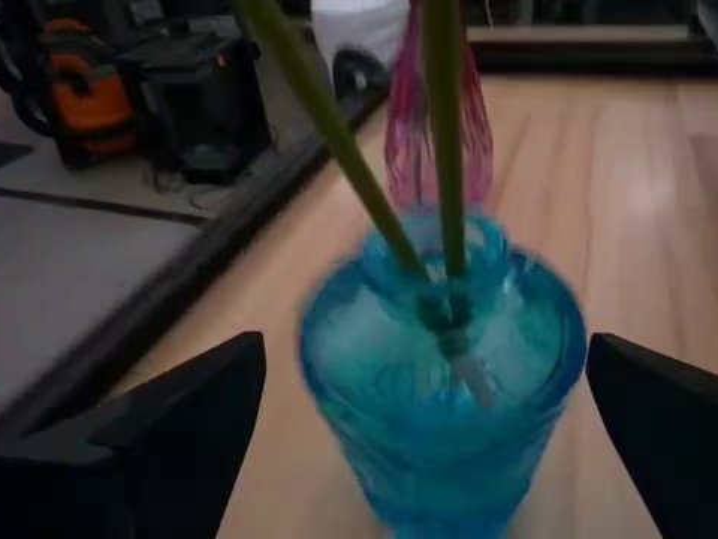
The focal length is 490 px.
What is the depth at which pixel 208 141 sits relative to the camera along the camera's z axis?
82.90 inches

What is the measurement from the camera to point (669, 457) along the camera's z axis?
0.078m

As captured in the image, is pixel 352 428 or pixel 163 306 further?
pixel 163 306

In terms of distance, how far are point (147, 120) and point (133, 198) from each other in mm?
346

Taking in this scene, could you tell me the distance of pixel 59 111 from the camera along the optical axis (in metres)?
2.316

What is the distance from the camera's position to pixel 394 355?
105 millimetres

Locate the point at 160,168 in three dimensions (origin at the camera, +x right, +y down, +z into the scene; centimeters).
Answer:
(-93.2, -47.7, 234.8)

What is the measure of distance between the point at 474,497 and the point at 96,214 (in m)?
2.280

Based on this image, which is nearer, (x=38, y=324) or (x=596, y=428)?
(x=596, y=428)

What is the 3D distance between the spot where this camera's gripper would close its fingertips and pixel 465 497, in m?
0.038

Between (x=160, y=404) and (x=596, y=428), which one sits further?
(x=596, y=428)

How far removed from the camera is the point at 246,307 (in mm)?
250

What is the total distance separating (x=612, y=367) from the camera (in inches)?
3.73

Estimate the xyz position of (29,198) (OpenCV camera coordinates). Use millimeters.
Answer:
(-1504, -325, 2300)

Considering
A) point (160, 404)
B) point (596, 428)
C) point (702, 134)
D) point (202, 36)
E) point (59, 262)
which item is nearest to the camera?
point (160, 404)

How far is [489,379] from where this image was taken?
0.100 m

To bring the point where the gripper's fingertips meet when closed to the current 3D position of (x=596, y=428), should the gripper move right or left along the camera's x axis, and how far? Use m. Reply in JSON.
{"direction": "right", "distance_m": 0.068}

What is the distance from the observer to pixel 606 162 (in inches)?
12.43

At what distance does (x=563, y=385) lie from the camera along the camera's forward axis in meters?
0.100

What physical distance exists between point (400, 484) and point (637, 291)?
0.164 m

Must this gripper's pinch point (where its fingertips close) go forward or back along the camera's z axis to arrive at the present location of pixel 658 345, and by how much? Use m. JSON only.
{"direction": "forward", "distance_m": 0.084}

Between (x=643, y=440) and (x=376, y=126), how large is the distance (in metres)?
0.363

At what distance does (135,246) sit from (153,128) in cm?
62.9

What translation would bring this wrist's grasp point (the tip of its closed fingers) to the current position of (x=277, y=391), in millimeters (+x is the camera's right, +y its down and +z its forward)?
(-51, 31, 96)

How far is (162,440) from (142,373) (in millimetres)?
172

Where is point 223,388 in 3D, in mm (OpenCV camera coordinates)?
(-23, 21, 85)

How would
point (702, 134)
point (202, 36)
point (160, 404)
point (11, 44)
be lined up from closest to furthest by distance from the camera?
point (160, 404) < point (702, 134) < point (202, 36) < point (11, 44)
